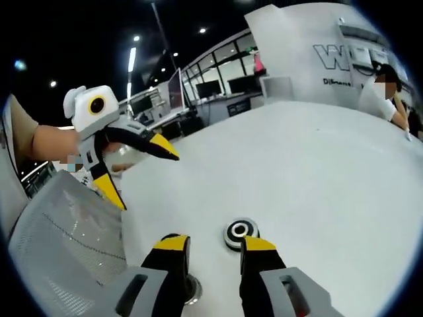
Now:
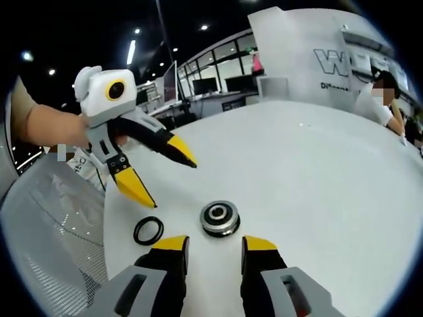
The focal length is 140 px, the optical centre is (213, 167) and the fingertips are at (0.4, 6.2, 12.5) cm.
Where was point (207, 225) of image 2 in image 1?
[229, 241]
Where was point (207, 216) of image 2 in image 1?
[229, 233]
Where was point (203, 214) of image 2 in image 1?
[227, 230]
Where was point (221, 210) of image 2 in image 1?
[242, 227]
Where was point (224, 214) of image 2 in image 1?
[245, 231]
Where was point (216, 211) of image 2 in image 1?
[238, 229]
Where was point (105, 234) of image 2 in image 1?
[125, 247]
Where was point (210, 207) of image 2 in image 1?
[233, 224]
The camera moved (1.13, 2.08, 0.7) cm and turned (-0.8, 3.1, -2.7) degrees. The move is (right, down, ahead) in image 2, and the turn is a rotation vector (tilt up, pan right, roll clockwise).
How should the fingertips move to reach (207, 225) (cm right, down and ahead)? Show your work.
Match in image 1: (229, 241)
Lens distortion: too large to triangulate
Depth ~ 13.6 cm
Right of the camera ~ -0.6 cm
Down from the camera ~ 6.0 cm
Offset = (right, down, depth) - fingertips = (-0.6, 6.0, 13.6) - (0.4, 6.2, 12.5) = (-1.0, -0.2, 1.1) cm
Between the fingers? maybe
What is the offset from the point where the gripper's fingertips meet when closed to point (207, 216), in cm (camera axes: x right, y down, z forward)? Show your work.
Match in image 1: (229, 233)
Lens distortion: too large to triangulate
Depth ~ 14.5 cm
Right of the camera = (x - centre x) * depth / focal length = (207 - 213) * 14.5 / 140 = -0.6 cm
Down from the camera = (y - centre y) * depth / focal length = (216 - 167) * 14.5 / 140 = 5.1 cm
Offset = (right, down, depth) - fingertips = (-0.6, 5.1, 14.5) - (0.4, 6.2, 12.5) = (-1.0, -1.1, 2.0) cm
Between the fingers? no
